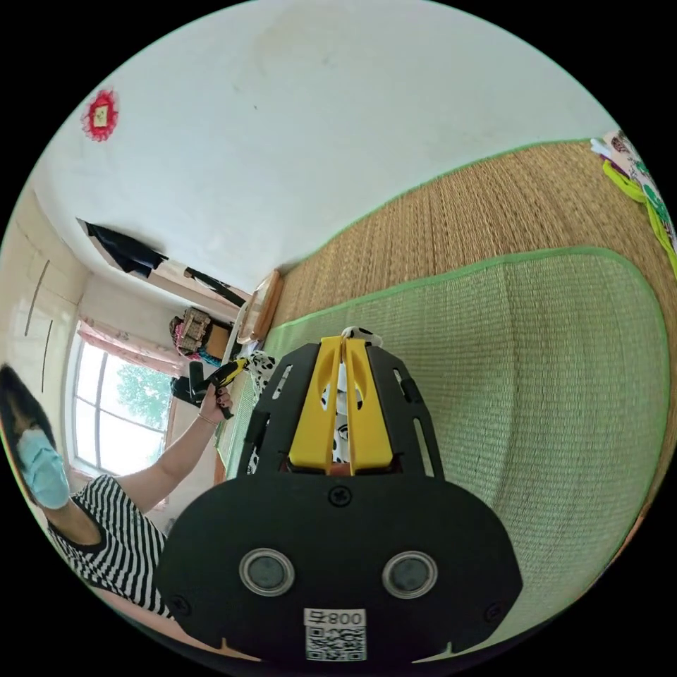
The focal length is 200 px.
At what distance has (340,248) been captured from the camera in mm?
534

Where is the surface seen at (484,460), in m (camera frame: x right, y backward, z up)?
(0.146, -0.150, -0.119)

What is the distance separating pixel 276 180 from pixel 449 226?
0.456m

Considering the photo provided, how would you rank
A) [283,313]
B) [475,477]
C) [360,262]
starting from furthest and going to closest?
[283,313], [360,262], [475,477]

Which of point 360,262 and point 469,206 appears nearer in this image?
point 469,206

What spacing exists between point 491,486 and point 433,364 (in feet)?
0.524

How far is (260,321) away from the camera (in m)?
0.769

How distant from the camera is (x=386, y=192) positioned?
1.311ft

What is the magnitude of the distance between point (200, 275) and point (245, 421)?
0.994 meters

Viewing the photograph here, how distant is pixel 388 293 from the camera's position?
13.31 inches

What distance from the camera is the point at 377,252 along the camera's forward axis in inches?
15.75

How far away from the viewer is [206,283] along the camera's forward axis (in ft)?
3.656

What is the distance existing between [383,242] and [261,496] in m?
0.451

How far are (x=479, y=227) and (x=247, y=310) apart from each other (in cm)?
109.4

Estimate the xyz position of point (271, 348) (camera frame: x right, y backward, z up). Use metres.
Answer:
(-0.262, -0.709, -0.016)

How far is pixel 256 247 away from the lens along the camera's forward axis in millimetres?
724

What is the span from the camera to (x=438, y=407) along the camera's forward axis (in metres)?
0.213

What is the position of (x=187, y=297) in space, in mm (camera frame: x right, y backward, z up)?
(-1653, -1708, 496)

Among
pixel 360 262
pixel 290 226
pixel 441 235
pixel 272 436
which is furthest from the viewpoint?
pixel 290 226

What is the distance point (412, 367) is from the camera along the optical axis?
259 mm

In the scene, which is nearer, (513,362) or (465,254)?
(513,362)

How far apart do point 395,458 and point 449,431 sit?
17.8cm

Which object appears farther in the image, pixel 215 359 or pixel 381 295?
pixel 215 359
